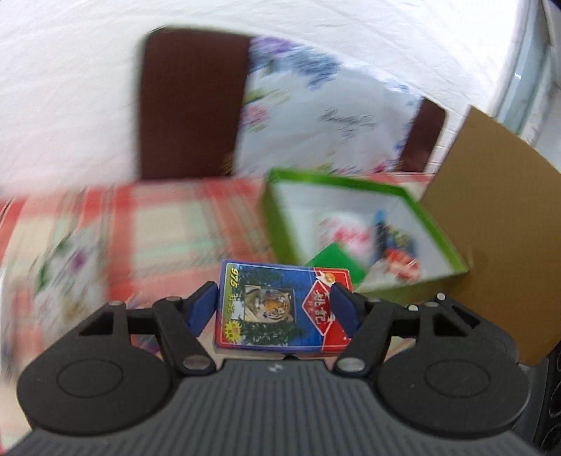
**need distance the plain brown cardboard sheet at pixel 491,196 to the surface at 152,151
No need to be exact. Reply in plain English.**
Estimated: 51 cm.

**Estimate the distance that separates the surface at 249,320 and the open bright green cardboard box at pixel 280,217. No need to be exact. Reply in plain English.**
It's about 19 cm.

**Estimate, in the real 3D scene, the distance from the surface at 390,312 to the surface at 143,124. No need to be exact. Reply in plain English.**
I get 38 cm.

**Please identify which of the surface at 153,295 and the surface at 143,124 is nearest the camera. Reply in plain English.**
That's the surface at 153,295.

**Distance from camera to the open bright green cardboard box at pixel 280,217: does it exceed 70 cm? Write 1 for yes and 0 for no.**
0

